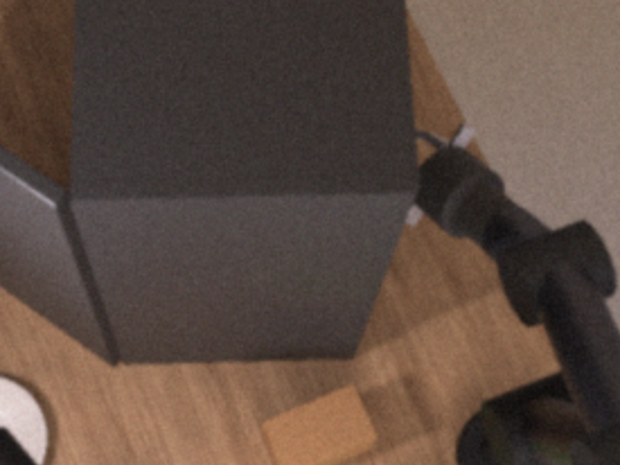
Does the spot at 580,30 fall at a range of less than 6 meters from the camera?
yes
Tell me how far into the scene the spot at 307,93 sits, measured from the camera. (Unit: metres)
0.96 meters
The box at 319,434 nearer to the lens than the spot at 258,278?
no
What's the range from the camera to the spot at 240,107 in metres?
0.95 meters
Does the spot at 415,71 lie farther from the camera than the spot at 337,445?
yes
What's the distance to the spot at 357,407 from the camera position in metres?
1.33 meters
